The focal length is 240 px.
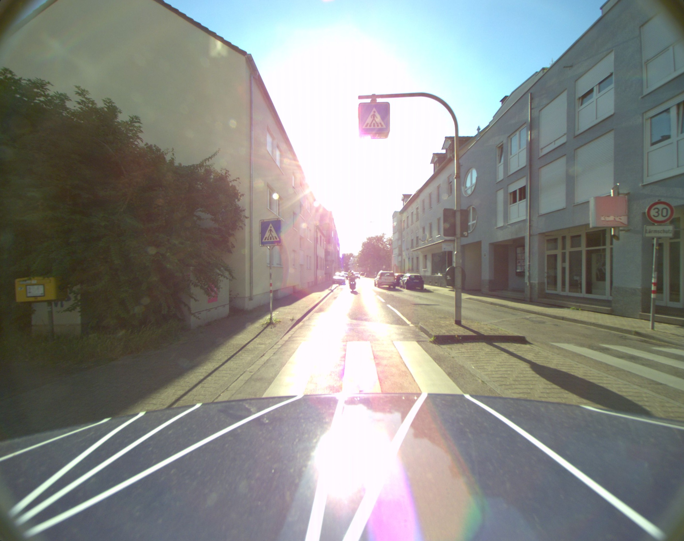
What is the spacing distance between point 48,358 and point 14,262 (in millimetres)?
2445

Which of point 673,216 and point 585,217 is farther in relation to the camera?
point 585,217

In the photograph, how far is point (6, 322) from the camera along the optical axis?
5375mm

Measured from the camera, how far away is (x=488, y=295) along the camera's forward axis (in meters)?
15.7

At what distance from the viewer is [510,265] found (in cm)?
1601

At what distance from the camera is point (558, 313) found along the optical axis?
1221 centimetres

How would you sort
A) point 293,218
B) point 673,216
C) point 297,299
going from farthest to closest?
point 293,218 → point 297,299 → point 673,216

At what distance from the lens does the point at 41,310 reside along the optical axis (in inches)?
168

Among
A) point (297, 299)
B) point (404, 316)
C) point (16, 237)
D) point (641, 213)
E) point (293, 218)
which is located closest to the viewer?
point (16, 237)

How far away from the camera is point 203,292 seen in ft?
20.3

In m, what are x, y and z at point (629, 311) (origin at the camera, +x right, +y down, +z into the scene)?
(9.33, 1.25, 7.84)

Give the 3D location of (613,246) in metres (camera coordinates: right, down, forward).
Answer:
(8.77, -0.87, 7.80)

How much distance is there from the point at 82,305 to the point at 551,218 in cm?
1623

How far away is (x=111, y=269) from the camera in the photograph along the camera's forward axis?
4.50 meters

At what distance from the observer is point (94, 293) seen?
457 centimetres

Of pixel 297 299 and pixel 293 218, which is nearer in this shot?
pixel 297 299

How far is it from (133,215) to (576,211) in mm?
14546

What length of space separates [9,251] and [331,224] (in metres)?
51.2

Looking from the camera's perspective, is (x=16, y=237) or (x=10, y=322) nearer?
(x=16, y=237)

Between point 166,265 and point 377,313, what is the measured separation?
11280 millimetres

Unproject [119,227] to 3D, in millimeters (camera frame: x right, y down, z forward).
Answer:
(-4288, -864, 4599)

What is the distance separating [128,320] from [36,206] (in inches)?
91.0

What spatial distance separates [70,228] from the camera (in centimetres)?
426
